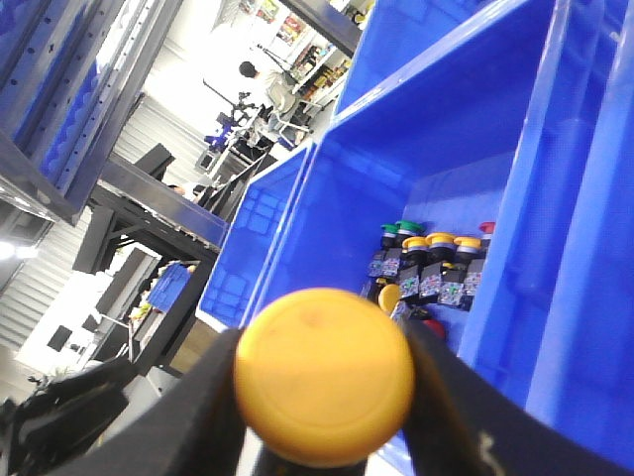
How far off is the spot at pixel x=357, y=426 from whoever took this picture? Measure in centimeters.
9.4 centimeters.

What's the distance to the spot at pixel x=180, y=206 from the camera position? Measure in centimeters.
112.9 centimeters.

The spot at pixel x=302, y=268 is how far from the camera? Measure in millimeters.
662 millimeters.

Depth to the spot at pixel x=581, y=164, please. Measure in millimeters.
280 millimeters.

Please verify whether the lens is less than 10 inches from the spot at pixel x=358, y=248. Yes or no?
No.

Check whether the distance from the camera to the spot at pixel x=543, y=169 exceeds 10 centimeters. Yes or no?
Yes.

